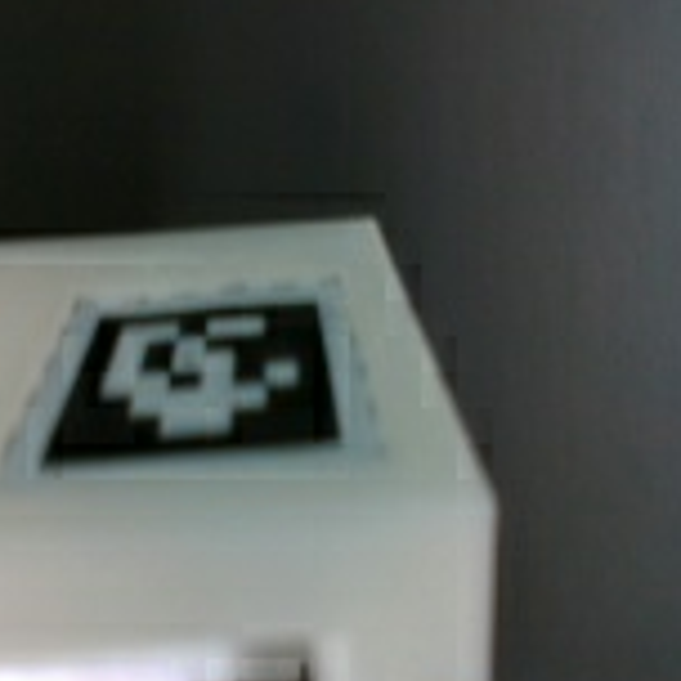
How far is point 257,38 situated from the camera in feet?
0.373

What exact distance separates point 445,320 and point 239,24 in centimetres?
4.6

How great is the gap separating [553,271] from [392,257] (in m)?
0.030

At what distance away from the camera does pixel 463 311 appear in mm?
128

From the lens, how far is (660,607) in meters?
0.146

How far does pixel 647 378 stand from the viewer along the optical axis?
13.7 centimetres

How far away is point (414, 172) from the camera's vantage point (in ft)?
0.400

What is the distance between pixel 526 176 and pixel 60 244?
79 mm

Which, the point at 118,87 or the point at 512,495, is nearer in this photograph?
the point at 118,87

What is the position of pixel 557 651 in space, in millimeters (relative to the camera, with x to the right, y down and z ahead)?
(43, 35, 143)

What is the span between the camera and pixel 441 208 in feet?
0.407

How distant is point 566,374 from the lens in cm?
13.4

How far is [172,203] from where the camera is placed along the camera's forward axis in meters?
0.116

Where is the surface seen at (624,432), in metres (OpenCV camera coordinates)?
(0.053, 0.010, 0.138)

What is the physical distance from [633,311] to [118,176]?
0.304 feet

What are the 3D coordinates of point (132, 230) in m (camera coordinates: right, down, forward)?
(-0.034, -0.010, 0.115)

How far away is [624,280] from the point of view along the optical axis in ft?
0.436

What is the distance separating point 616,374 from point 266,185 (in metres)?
0.068

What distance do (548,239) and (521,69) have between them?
1.8 cm

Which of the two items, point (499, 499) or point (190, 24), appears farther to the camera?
point (499, 499)

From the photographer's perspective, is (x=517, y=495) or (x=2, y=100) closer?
(x=2, y=100)
